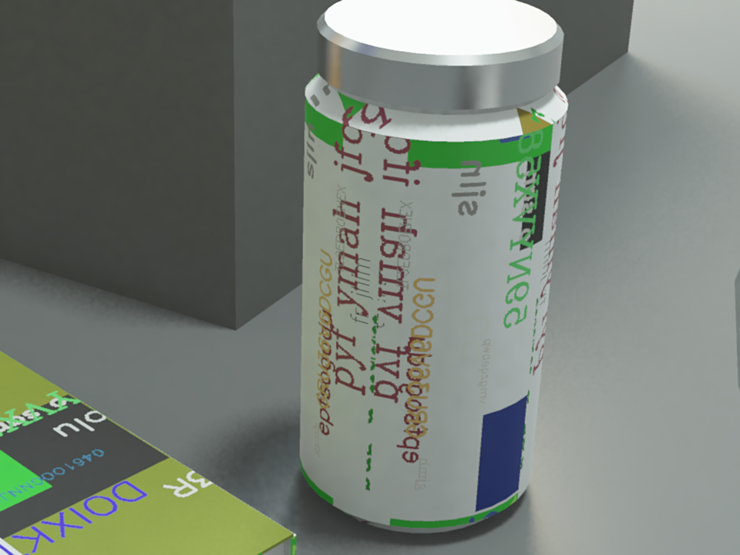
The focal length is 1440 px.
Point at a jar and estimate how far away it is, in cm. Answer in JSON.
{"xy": [427, 256], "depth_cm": 35.8}
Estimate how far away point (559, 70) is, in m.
0.363
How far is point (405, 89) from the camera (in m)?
0.343
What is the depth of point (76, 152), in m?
0.511
